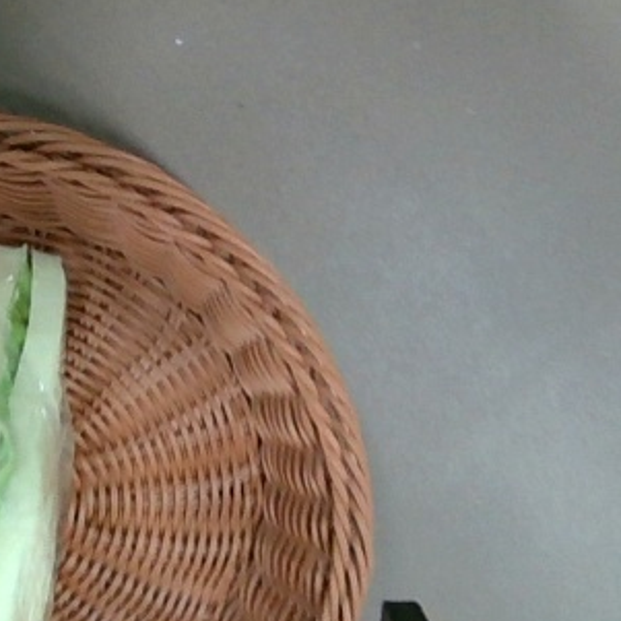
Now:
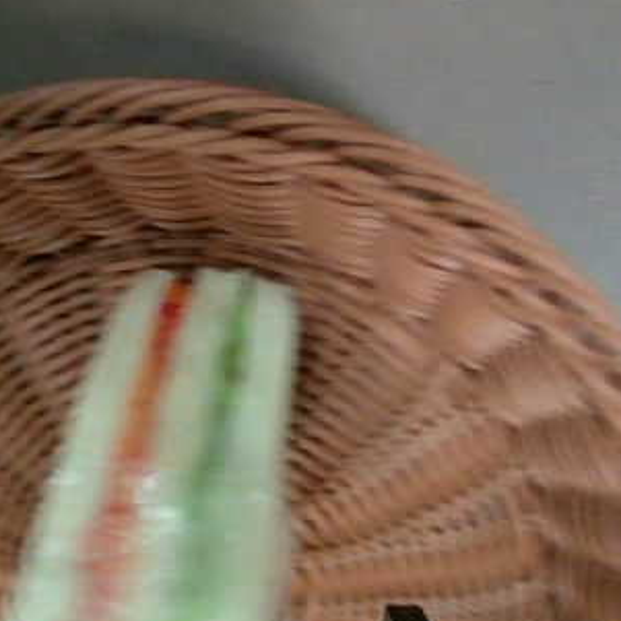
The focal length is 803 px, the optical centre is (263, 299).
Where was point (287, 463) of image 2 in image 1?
[66, 390]
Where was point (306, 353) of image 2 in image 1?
[75, 307]
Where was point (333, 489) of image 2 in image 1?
[99, 408]
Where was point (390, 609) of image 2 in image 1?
on the gripper
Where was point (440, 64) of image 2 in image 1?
[168, 92]
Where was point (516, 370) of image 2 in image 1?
[222, 311]
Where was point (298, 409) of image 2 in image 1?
[71, 349]
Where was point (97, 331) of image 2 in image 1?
out of view
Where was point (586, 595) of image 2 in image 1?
[281, 468]
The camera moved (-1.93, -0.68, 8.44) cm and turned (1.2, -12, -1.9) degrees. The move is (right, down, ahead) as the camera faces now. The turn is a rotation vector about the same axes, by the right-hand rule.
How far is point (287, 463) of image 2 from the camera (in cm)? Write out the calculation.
Match in image 1: (66, 390)
Lens distortion: small
Without the rotation = (66, 390) rotated by (-1.2, 12, 1.9) degrees = (235, 401)
Shift in y = 401 - 463 = -62 px
Pixels from centre = 401 - 299 = 102 px
Depth = (focal length * move down - pixels from centre * move ahead) / shift = (803 * (-0.68) - 102 * 8.44) / (-62) = (-546.04 - 860.88) / (-62) = -1406.92 / (-62) = 22.7 cm
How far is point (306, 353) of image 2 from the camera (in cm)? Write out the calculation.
Match in image 1: (75, 307)
Lens distortion: small
Without the rotation = (75, 307) rotated by (-1.2, 12, 1.9) degrees = (246, 320)
Shift in x = 246 - 306 = -60 px
Pixels from centre = 246 - 263 = -17 px
Depth = (focal length * move right - pixels from centre * move ahead) / shift = (803 * (-1.93) - (-17) * 8.44) / (-60) = (-1549.79 - (-143.48)) / (-60) = -1406.31 / (-60) = 23.4 cm
